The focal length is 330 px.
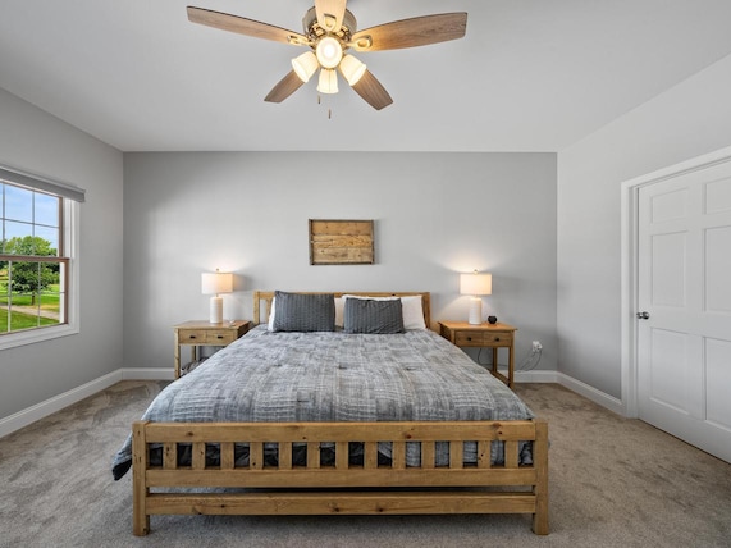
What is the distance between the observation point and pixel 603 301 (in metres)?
3.22

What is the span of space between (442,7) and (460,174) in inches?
86.1

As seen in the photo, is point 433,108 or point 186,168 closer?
point 433,108

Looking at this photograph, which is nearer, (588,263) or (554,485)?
(554,485)

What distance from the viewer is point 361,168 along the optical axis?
372cm

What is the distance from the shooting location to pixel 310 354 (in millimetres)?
2311

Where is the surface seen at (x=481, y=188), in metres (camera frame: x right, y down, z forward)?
(1.31, -0.97, 3.81)

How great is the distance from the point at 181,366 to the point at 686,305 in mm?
4525

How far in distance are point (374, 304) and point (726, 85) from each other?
286 cm

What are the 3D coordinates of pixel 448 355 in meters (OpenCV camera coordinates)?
(0.57, 0.57, 2.32)

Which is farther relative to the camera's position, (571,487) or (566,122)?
(566,122)

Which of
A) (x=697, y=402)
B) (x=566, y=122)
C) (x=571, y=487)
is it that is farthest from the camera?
(x=566, y=122)

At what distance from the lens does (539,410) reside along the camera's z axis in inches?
119

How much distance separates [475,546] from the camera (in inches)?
59.2

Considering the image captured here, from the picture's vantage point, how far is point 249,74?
7.34 ft

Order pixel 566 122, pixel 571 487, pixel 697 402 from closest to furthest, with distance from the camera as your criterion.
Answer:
1. pixel 571 487
2. pixel 697 402
3. pixel 566 122

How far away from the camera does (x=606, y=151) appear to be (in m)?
3.17

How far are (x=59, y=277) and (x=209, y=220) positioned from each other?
1.45 meters

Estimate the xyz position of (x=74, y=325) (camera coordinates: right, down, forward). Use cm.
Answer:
(-278, 49, 296)

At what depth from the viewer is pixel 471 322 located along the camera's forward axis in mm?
3531

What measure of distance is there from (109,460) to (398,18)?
321 centimetres

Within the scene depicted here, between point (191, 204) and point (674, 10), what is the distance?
4.05m

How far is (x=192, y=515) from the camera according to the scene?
157 cm
